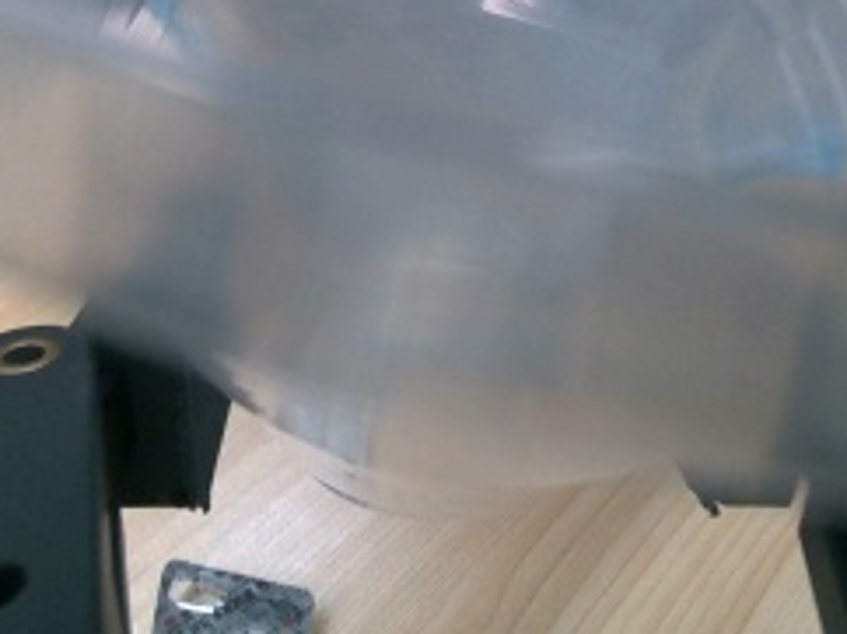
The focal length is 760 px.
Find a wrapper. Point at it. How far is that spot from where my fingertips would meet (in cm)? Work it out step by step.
Where the fingertips would meet: at (449, 248), depth ≈ 11.2 cm
Wrapper: at (239, 614), depth ≈ 27.4 cm
Forward = object depth - fingertip depth = 27.4 - 11.2 = 16.2 cm
Right of the fingertips ≈ -6.1 cm
Down from the fingertips ≈ 13.5 cm
Distance = √(forward² + right² + down²) = √(16.2² + (-6.1)² + 13.5²) = 22.0 cm
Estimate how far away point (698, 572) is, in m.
0.30
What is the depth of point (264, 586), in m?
0.27
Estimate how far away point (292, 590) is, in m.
0.28
